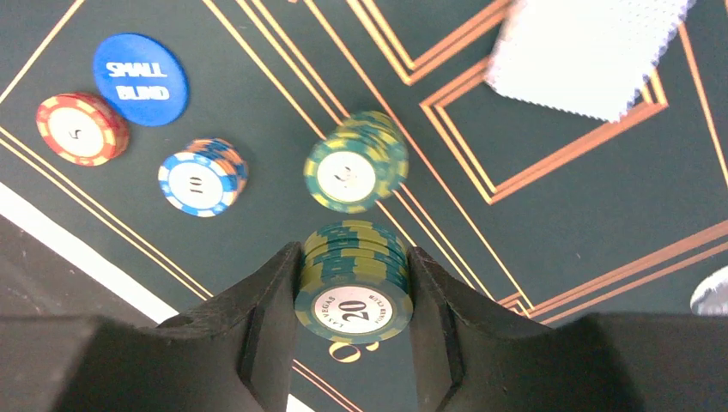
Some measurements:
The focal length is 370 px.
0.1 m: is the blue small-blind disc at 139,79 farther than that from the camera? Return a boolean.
True
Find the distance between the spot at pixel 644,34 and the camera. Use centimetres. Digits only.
15.6
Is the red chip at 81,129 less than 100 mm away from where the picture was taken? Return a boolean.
False
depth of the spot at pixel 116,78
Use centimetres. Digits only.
19.8
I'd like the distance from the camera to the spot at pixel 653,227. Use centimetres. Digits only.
24.0
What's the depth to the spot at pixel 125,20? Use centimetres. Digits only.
18.7
